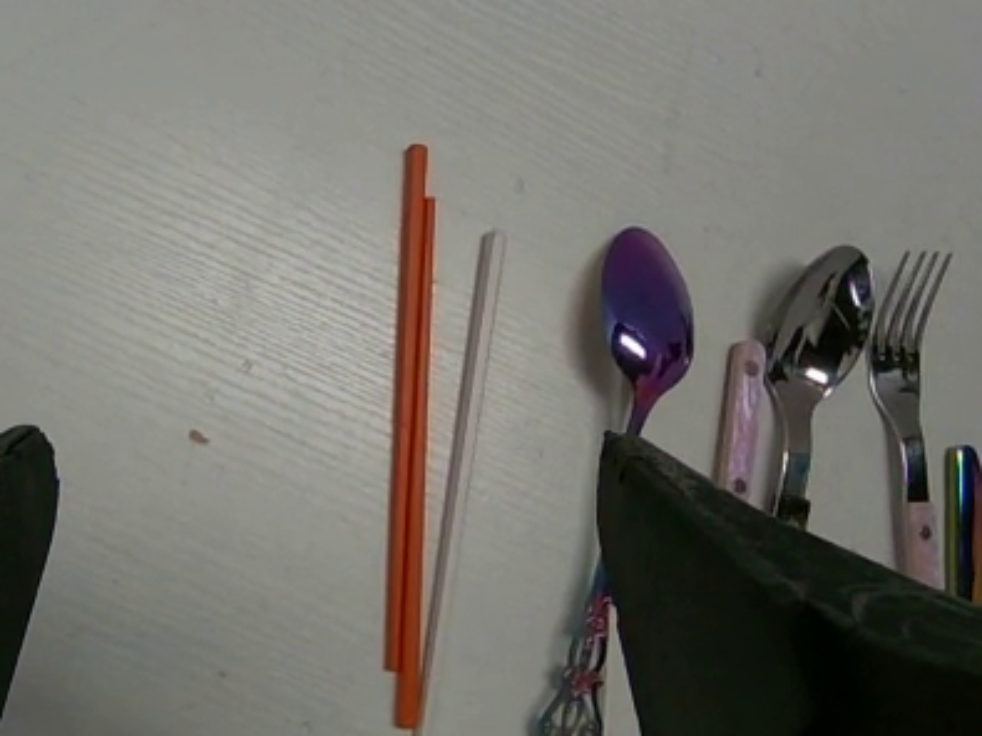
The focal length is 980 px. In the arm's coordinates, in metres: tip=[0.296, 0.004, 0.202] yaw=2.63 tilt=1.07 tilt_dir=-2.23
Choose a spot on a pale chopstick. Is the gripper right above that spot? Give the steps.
Pale chopstick: pixel (488, 272)
Going straight down, the gripper lands at: (199, 482)
Offset right in the image ≈ 0.102 m
Offset up in the image ≈ 0.078 m
Image right, in the arm's axes = (cos(yaw), sin(yaw)) = (cos(2.63), sin(2.63)) = (-0.872, 0.490)
Image up, in the arm's axes = (-sin(yaw), cos(yaw)) = (-0.490, -0.872)
Move = offset right × image right + offset up × image up = 0.102 × (-0.872, 0.490) + 0.078 × (-0.490, -0.872) = (-0.127, -0.018) m
Target = tip + move = (0.296, 0.004) + (-0.127, -0.018) = (0.169, -0.014) m
Length of the move = √((-0.127)² + (-0.018)²) = 0.128 m
Lined up (within 0.02 m)? 0.128 ≥ 0.02, so no
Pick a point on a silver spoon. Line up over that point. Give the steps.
Silver spoon: pixel (819, 326)
Going straight down, the gripper lands at: (199, 482)
Offset right in the image ≈ 0.227 m
Offset up in the image ≈ 0.060 m
Image right, in the arm's axes = (cos(yaw), sin(yaw)) = (cos(2.63), sin(2.63)) = (-0.872, 0.490)
Image up, in the arm's axes = (-sin(yaw), cos(yaw)) = (-0.490, -0.872)
Move = offset right × image right + offset up × image up = 0.227 × (-0.872, 0.490) + 0.060 × (-0.490, -0.872) = (-0.227, 0.059) m
Target = tip + move = (0.296, 0.004) + (-0.227, 0.059) = (0.069, 0.063) m
Length of the move = √((-0.227)² + 0.059²) = 0.235 m
Lined up before the move (within 0.02 m)? 0.235 ≥ 0.02, so no
